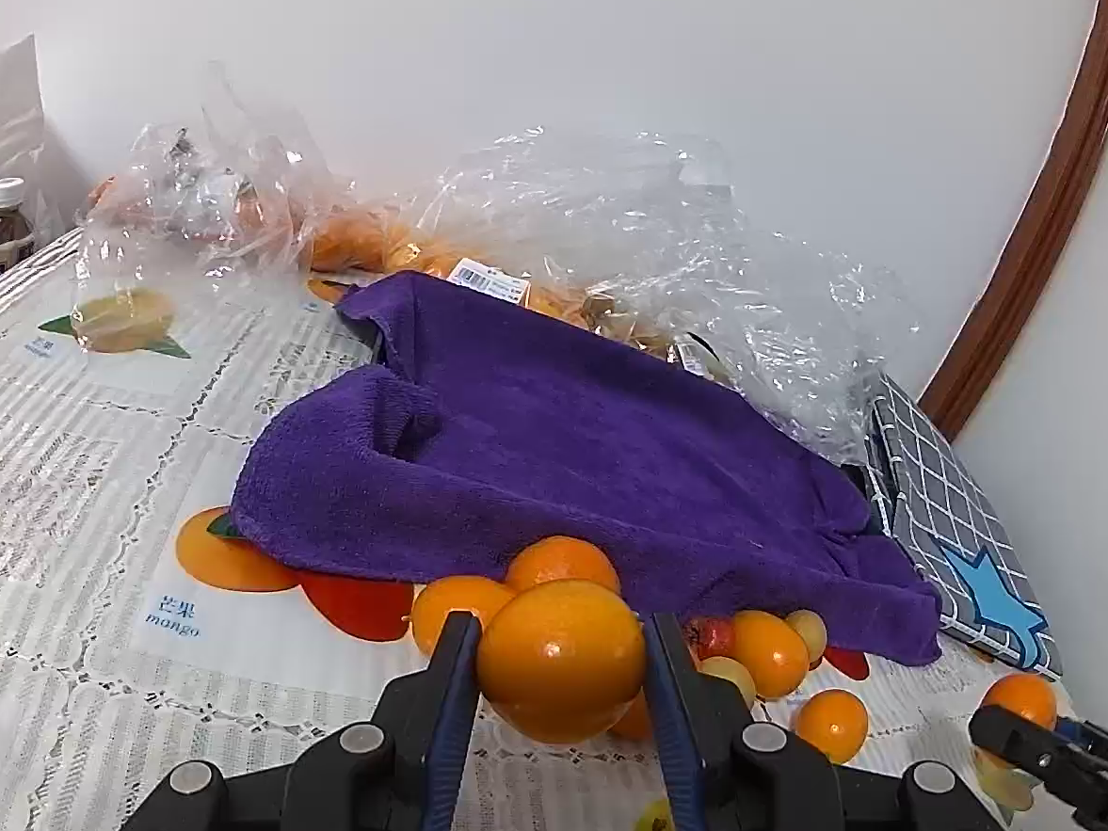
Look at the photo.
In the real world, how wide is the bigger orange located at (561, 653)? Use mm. about 31 mm
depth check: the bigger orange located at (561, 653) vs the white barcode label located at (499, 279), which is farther the white barcode label
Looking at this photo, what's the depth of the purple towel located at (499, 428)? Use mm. about 299 mm
